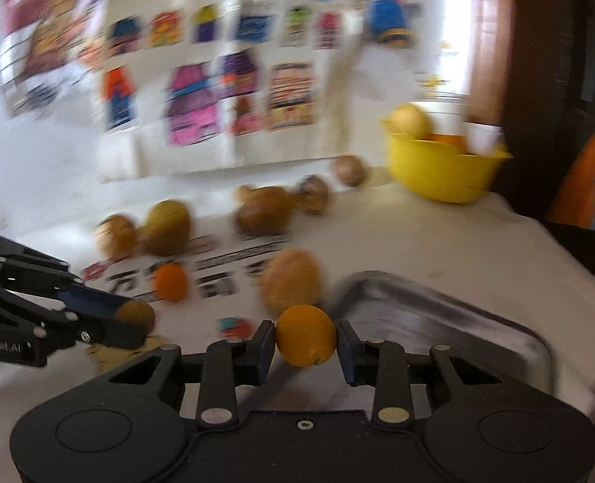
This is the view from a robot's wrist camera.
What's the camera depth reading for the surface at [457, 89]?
43.9cm
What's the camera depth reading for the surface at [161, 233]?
26.5cm
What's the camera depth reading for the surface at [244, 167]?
42.9cm
